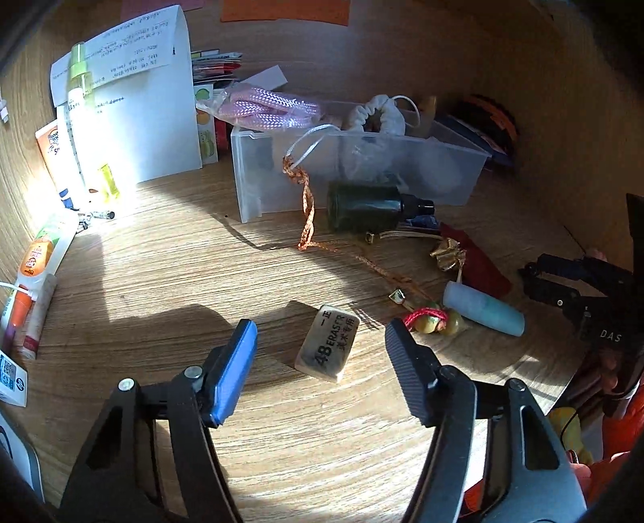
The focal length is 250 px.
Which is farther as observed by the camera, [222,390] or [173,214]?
[173,214]

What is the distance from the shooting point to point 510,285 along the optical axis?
0.164m

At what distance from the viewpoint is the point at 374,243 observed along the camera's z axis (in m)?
0.191

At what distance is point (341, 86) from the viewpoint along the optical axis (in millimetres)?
357

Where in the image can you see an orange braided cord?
[308,209]

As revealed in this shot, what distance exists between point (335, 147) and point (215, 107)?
0.092 metres

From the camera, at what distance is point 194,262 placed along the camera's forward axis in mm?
163

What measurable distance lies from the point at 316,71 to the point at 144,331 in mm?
426

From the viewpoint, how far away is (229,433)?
8.9cm

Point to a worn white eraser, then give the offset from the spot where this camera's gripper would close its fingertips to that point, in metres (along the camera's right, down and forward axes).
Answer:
(328, 348), offset (0.003, 0.008, -0.016)

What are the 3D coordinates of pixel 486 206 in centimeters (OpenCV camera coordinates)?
(21.3, -6.8, 26.3)

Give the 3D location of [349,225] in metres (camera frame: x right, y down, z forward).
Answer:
(0.021, -0.025, 0.183)

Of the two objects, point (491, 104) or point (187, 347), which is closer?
point (187, 347)

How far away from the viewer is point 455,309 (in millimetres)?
140

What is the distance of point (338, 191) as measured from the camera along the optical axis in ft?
0.574

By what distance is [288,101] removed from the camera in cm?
13.7

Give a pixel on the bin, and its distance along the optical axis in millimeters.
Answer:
(362, 169), 194 millimeters

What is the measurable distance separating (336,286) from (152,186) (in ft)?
0.837

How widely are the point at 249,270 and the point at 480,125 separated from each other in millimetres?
470
